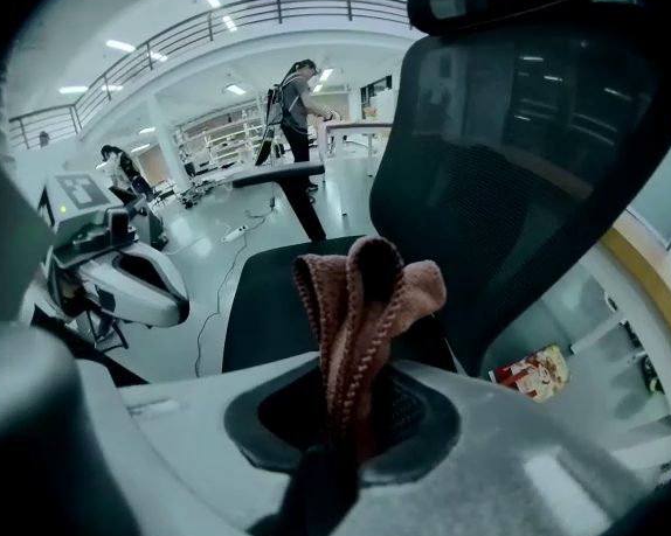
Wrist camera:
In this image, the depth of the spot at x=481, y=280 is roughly 19.0 cm.
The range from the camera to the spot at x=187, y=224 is 197.4 cm.
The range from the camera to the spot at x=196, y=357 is 76.2 cm.
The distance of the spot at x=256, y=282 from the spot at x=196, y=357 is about 74.5 cm.
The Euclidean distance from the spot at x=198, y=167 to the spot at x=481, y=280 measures 500.7 cm.
